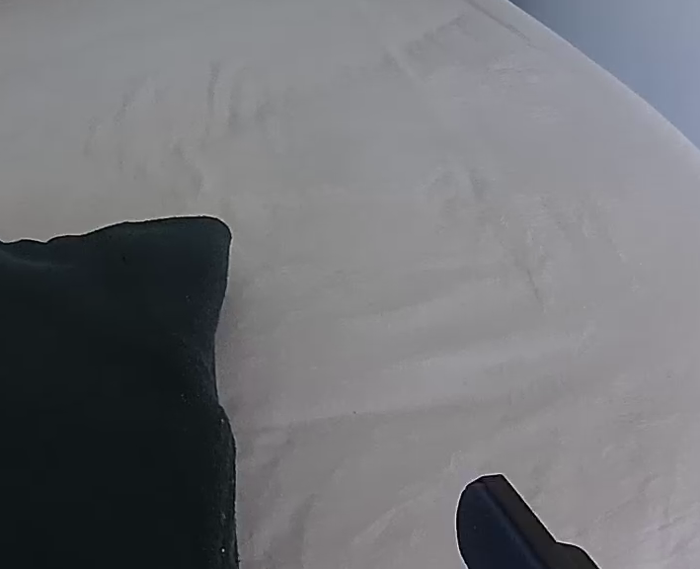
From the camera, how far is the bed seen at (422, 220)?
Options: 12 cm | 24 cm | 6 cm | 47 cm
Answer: 47 cm
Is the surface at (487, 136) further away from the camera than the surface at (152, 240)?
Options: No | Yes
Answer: Yes
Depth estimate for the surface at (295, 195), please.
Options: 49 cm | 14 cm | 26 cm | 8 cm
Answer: 49 cm
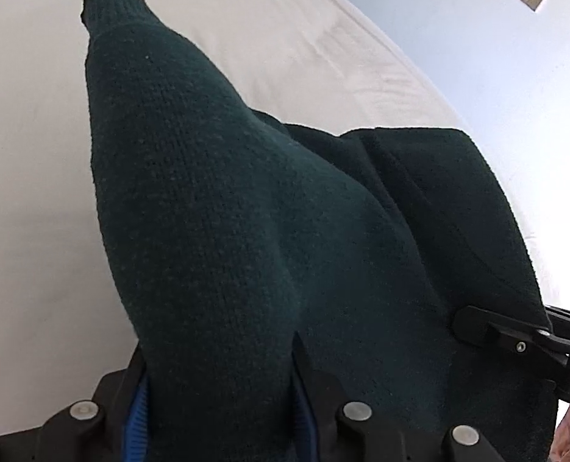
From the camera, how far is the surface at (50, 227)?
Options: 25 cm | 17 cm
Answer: 25 cm
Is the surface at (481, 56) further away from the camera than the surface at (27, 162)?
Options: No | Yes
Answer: Yes
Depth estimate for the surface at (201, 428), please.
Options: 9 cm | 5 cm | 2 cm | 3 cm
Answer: 9 cm
